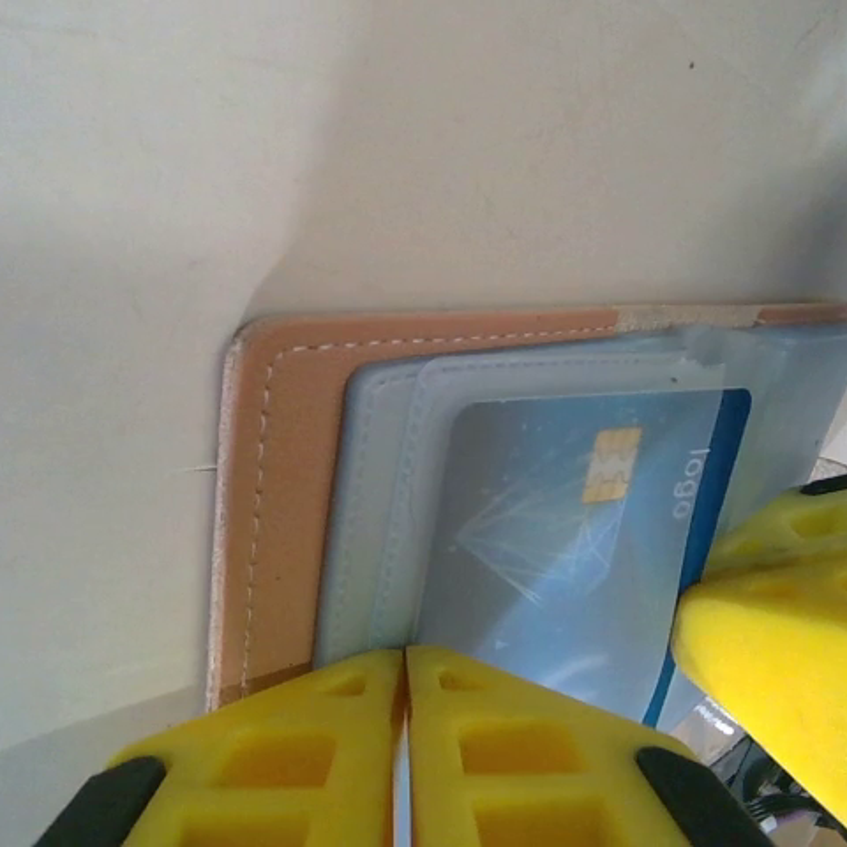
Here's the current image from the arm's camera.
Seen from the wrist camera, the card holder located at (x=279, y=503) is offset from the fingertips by 1.3 centimeters left.
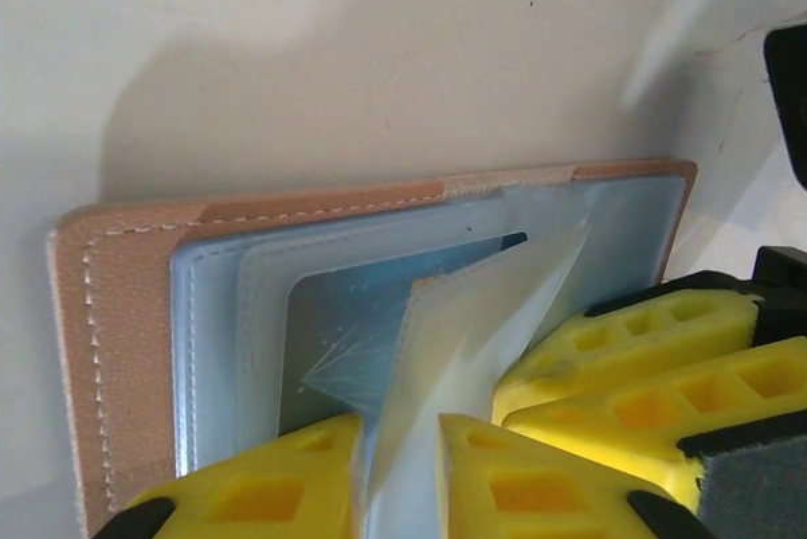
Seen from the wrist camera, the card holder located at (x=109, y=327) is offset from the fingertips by 3.8 centimeters left.
